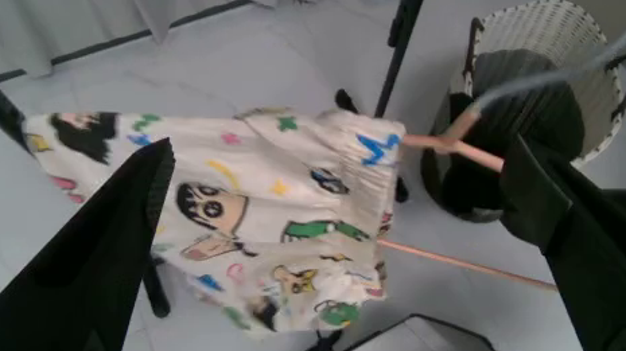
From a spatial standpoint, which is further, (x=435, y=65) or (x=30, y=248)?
(x=435, y=65)

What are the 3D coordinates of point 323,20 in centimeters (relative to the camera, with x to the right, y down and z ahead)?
(3.8, -55.8, 155.9)

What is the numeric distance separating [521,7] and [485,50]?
0.431 feet

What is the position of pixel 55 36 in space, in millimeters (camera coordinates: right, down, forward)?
(-811, -437, 1337)

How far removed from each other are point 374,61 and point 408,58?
0.388 ft

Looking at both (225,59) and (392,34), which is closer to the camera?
(392,34)

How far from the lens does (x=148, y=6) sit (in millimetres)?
1335

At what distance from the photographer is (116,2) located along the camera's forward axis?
1.332m

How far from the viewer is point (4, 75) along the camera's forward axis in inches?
53.03

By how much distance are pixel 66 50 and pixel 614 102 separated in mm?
1518

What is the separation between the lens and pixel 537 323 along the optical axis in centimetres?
116.3

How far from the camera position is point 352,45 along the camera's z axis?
152.0 centimetres

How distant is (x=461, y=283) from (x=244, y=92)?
86.5 centimetres

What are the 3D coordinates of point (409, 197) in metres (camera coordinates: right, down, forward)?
(0.283, 0.063, 1.287)

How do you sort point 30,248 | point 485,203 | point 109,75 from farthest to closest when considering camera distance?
point 109,75 → point 30,248 → point 485,203

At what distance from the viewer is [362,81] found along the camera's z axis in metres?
1.458

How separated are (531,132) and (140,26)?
1266mm

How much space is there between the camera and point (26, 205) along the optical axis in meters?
1.200

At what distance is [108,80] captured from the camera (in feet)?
4.553

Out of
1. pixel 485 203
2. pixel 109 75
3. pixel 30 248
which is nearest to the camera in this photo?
pixel 485 203

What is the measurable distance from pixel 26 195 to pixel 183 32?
71.6 cm

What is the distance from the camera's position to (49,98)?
134.4cm

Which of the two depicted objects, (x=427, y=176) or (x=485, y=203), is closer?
(x=485, y=203)
